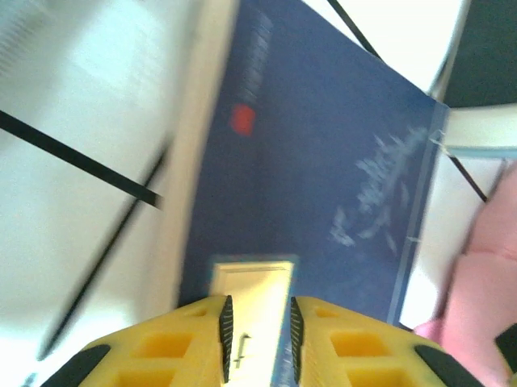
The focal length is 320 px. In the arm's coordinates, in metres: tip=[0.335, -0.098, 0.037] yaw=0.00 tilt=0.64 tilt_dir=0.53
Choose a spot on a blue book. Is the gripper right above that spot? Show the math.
Blue book: at (321, 148)
Where the gripper would land: (247, 300)
Error right in the image ~ 0.030 m
Error up in the image ~ 0.047 m
Image right, in the arm's axes = (cos(yaw), sin(yaw)) = (cos(0.00), sin(0.00)) = (1.000, 0.000)
Image up, in the arm's axes = (-sin(yaw), cos(yaw)) = (0.000, 1.000)
Move = error right * image right + error up * image up = 0.030 * (1.000, 0.000) + 0.047 * (0.000, 1.000) = (0.030, 0.047) m
Target = tip + move = (0.335, -0.098) + (0.030, 0.047) = (0.365, -0.051) m
Distance to move = sqrt(0.030**2 + 0.047**2) = 0.056 m
Lined up (within 0.02 m)? 0.056 >= 0.02, so no
